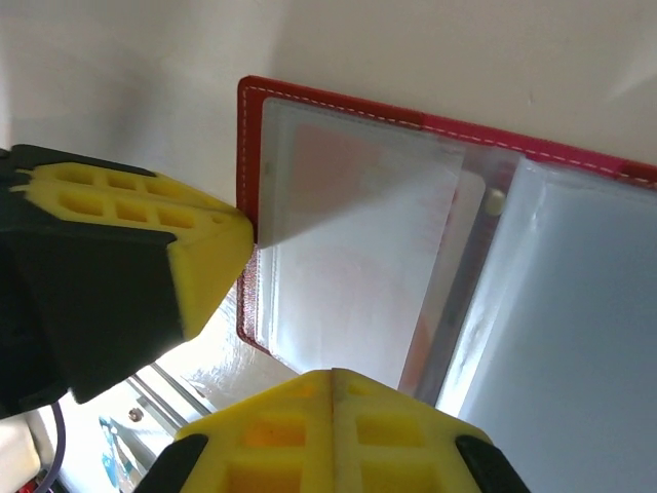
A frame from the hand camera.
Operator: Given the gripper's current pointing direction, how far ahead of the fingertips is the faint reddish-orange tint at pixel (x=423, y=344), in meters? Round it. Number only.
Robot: 0.02
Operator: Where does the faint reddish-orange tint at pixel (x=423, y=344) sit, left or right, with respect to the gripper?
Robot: right
